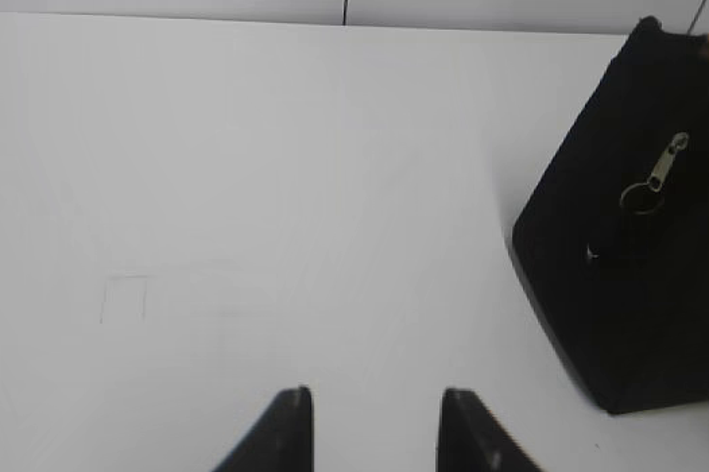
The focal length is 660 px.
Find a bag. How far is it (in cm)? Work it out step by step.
Pixel: (642, 229)
Endpoints: (653, 18), (653, 407)
Size in the image = 407 − 18 = 389 px
Real size ≈ 22.4 cm
Depth = focal length × real size / size in the image = 660 × 22.4 / 389 = 38.0 cm
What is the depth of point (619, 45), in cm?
72.6
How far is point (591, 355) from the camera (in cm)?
41.4
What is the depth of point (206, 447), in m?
0.375
